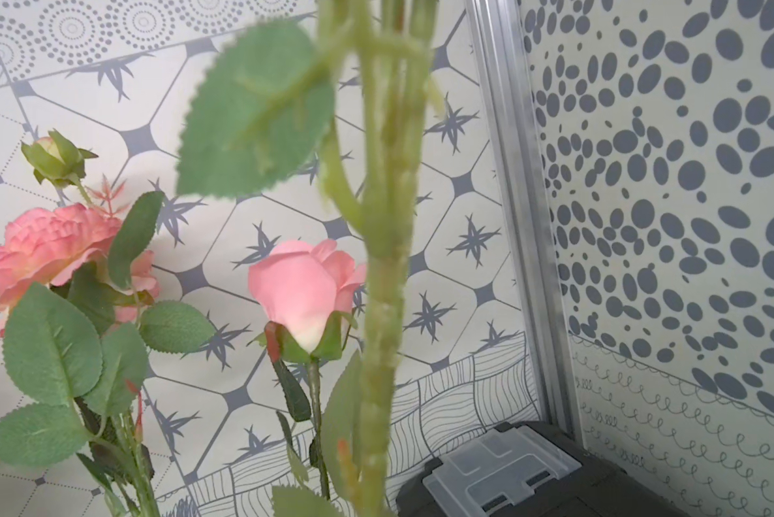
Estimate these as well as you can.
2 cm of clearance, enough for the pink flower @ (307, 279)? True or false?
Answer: false
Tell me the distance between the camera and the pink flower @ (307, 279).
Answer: 20.0 cm
